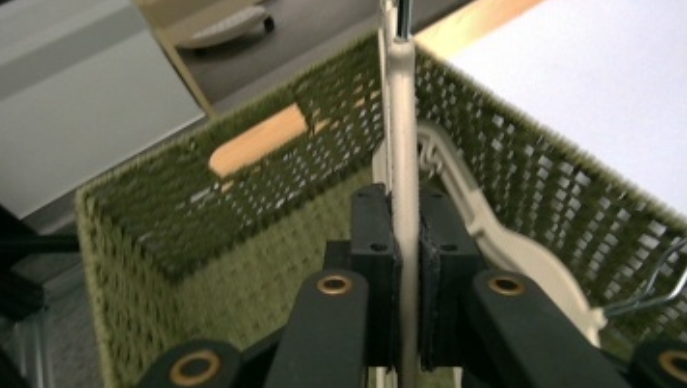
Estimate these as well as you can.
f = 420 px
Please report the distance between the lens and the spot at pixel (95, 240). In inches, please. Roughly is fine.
about 10 inches
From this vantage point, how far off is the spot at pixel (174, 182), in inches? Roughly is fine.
about 12 inches
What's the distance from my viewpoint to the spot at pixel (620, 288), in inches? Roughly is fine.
about 9 inches
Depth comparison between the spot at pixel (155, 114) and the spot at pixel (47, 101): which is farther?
the spot at pixel (155, 114)
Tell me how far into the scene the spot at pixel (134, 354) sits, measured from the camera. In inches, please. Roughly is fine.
about 9 inches
